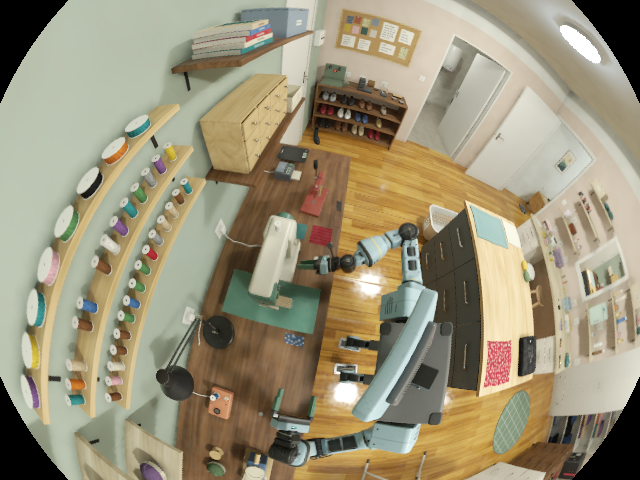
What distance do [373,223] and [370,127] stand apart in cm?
149.8

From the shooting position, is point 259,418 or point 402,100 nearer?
point 259,418

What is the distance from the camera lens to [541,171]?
243.0cm

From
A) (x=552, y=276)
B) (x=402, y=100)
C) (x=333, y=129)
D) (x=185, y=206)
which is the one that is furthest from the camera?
(x=333, y=129)

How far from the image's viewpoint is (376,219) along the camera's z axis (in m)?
2.27

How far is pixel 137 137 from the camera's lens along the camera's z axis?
30.0 centimetres

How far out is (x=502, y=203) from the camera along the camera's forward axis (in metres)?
2.94

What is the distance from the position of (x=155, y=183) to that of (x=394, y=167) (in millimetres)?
2915

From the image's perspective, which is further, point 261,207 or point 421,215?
point 421,215

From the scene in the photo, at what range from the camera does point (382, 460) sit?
108.9 centimetres

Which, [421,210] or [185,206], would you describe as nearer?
[185,206]

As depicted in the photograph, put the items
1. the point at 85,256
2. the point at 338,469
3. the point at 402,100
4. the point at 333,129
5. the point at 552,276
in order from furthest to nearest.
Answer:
the point at 333,129 → the point at 402,100 → the point at 552,276 → the point at 338,469 → the point at 85,256

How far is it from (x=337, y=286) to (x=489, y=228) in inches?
56.16

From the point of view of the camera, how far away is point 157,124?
0.33 m

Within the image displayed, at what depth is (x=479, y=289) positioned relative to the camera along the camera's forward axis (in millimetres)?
1069

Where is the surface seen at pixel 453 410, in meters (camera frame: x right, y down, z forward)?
(1.387, 1.771, 1.341)

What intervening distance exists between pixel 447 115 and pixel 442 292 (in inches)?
151.76

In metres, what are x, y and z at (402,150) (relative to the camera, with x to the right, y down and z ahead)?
(1.338, -1.451, 3.007)

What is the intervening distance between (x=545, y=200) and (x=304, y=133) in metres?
5.40

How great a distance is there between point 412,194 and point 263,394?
2.67 metres

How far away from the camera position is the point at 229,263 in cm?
105.8

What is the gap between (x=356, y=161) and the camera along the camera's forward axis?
2.69 meters

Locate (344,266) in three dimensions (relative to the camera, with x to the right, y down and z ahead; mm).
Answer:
(102, 110, 865)
